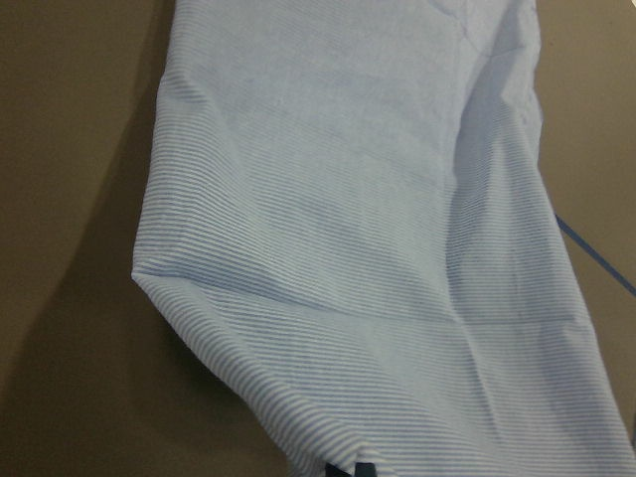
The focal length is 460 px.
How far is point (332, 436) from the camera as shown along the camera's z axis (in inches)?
6.43
